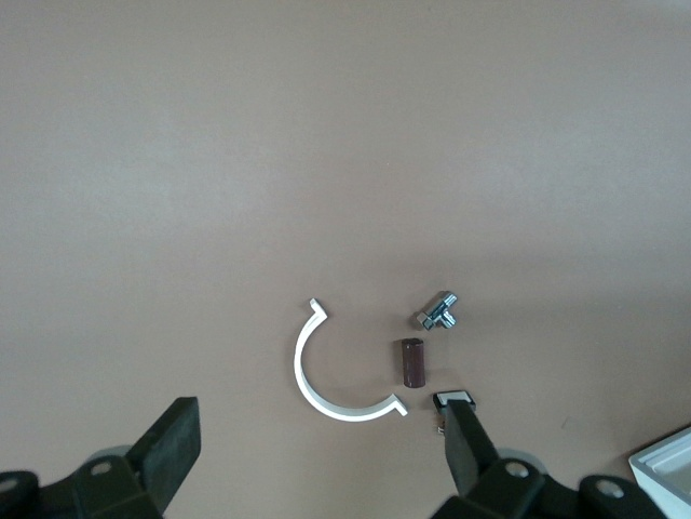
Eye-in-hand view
Seen from the camera, the point at <563, 34> lies at a depth of 54.5 cm.
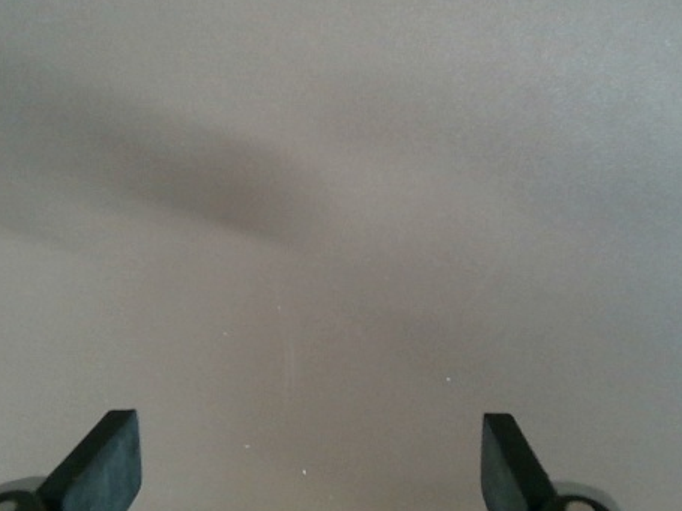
Seen from the camera, the point at <645, 164> lies at a depth of 26.0 cm.
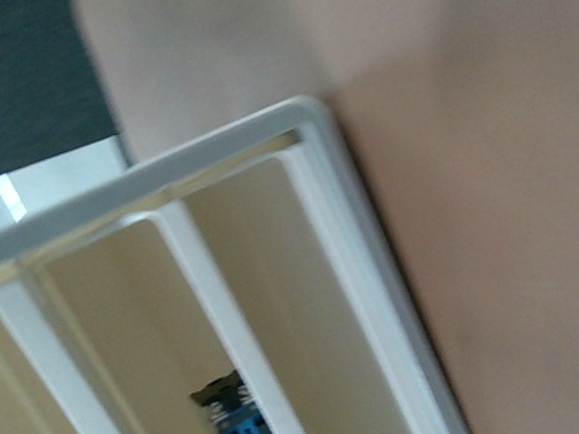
Seen from the camera, the point at <366, 316> lies at a depth of 28.2 cm.
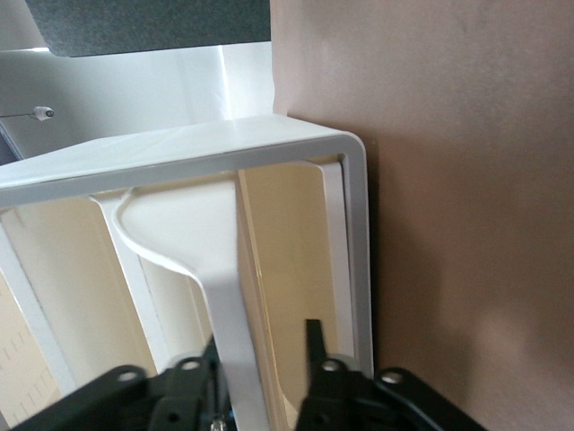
Seen from the camera, the point at <349, 159> lies at a depth of 21.1 cm.
